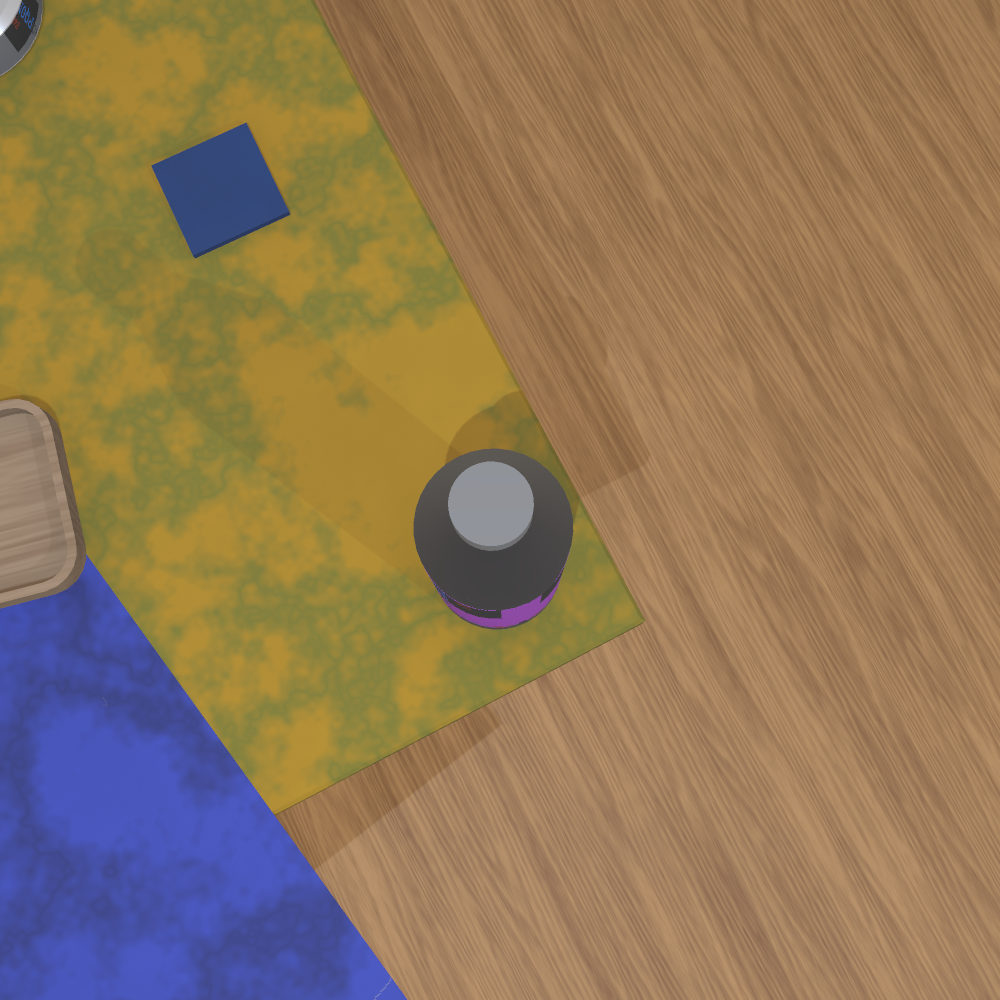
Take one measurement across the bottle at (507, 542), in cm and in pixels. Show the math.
Physical size ~ 6.1 cm
Endpoints: (415, 512), (565, 562)
Apparent size = sqrt((565 - 415)**2 + (562 - 512)**2) = 158 px
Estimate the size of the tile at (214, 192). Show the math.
Physical size ~ 5.3 cm
Endpoints: (173, 211), (267, 168)
Apparent size = sqrt((267 - 173)**2 + (211 - 168)**2) = 103 px
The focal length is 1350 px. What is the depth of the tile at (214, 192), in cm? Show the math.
Distance = focal length * physical size / apparent size = 1350 * 5.3 / 103 = 69.5 cm
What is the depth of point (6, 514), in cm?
66.0
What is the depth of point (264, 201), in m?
0.683
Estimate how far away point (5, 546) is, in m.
0.657
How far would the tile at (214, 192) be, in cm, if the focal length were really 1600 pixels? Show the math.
Distance = focal length * physical size / apparent size = 1600 * 5.3 / 103 = 82.3 cm
